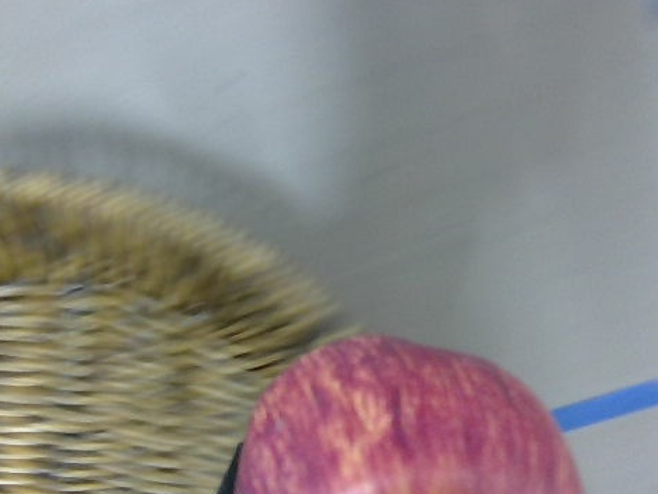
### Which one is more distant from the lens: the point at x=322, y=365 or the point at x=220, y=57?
the point at x=220, y=57

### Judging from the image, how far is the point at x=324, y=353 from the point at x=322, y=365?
I'd say 0.4 centimeters.

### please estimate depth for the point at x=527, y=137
Close to 20.8 centimeters.

